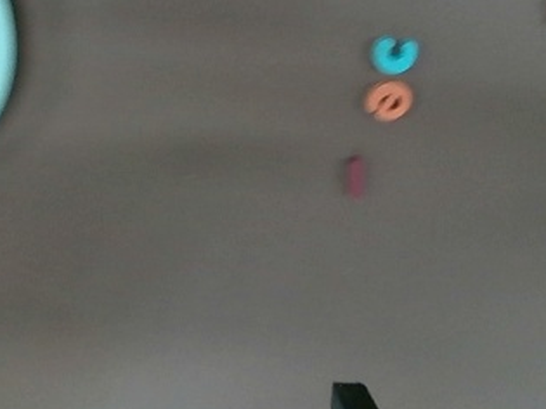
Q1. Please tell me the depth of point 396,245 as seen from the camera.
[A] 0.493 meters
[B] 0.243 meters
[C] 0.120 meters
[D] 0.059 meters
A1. A

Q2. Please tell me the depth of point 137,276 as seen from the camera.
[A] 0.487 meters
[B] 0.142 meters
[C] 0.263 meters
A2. A

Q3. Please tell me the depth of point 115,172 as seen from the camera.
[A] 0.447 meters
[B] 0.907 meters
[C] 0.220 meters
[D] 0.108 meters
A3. A

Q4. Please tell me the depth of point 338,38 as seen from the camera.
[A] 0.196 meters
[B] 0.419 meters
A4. B

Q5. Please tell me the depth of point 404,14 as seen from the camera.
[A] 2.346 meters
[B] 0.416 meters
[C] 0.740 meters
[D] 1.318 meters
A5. B

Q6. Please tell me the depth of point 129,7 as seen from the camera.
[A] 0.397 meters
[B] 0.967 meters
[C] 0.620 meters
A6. A

